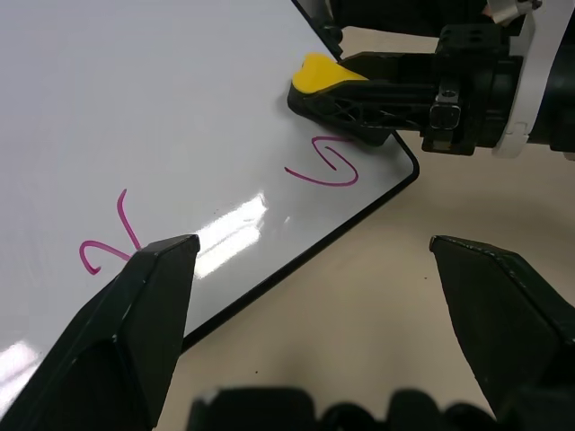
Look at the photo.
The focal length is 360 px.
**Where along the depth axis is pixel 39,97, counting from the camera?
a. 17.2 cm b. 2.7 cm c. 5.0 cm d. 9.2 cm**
a

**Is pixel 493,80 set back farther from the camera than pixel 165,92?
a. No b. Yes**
a

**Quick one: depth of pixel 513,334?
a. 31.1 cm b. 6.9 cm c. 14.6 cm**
b

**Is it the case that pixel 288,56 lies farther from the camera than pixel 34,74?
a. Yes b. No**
a

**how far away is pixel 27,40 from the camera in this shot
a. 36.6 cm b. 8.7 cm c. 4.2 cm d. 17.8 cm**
d

